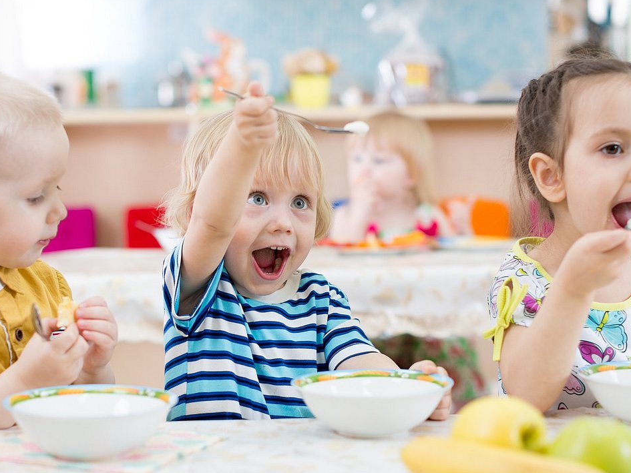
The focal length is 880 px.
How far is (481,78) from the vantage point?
4062 mm

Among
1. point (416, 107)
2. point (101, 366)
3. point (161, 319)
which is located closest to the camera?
point (101, 366)

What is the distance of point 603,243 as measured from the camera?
30.8 inches

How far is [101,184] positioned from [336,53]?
4.14 feet

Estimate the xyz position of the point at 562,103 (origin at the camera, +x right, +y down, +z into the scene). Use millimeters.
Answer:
(319, -172, 1136)

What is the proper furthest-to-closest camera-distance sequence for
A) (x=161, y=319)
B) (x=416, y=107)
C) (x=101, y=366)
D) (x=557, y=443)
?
(x=416, y=107), (x=161, y=319), (x=101, y=366), (x=557, y=443)

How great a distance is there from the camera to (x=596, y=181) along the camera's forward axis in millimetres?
1056

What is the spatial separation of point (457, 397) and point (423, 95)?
179 centimetres

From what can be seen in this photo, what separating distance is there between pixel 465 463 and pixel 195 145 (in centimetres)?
69

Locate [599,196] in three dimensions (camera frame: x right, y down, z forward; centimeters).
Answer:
(34, -5, 105)

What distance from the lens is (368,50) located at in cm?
409

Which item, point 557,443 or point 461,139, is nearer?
point 557,443

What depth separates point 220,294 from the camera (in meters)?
1.11

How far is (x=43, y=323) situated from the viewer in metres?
0.86

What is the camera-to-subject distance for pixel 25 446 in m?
0.76

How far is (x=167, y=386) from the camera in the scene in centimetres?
110

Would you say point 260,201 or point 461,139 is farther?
point 461,139

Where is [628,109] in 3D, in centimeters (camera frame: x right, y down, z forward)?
(38, -15, 106)

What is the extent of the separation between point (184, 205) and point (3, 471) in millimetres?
513

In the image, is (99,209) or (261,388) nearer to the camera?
(261,388)

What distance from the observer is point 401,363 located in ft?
7.72

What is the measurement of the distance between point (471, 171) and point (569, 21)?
2.50ft

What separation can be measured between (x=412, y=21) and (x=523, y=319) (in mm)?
3120
